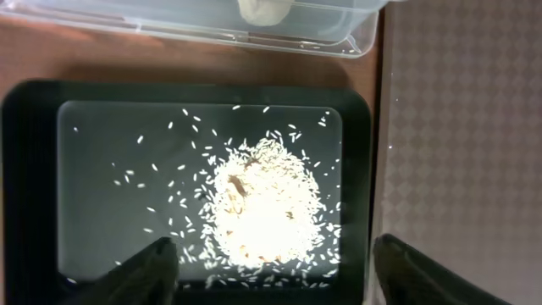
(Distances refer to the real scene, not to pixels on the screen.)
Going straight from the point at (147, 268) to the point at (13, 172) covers 19.8 centimetres.
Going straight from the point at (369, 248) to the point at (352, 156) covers 8.8 centimetres.
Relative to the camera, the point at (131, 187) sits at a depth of 23.7 centimetres.
